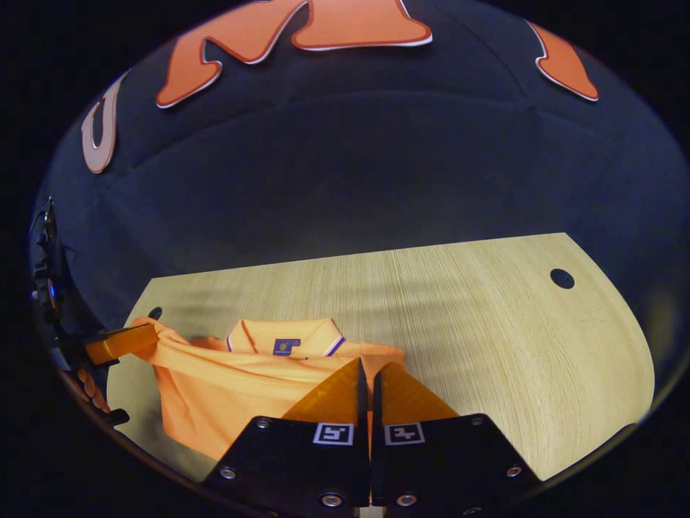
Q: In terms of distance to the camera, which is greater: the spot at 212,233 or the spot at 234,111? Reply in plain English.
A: The spot at 212,233 is further away.
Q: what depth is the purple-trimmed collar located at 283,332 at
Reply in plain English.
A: 29.4cm.
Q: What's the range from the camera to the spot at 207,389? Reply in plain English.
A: Approximately 20.2cm.
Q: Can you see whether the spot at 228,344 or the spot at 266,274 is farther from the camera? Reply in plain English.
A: Probably the spot at 266,274.
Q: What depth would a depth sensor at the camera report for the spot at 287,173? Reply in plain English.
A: 27.6cm from the camera.
